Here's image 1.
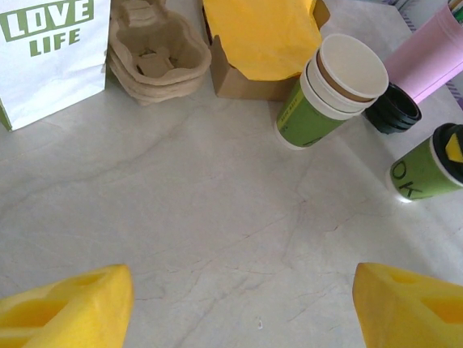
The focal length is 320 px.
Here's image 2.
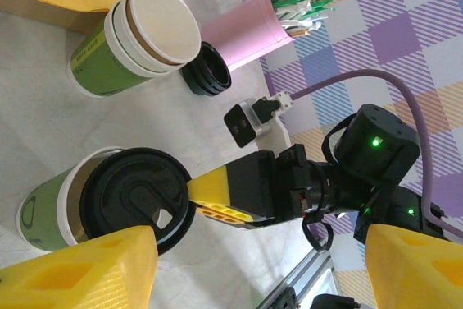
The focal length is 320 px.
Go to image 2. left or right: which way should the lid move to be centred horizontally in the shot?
right

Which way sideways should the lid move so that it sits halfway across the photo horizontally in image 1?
left

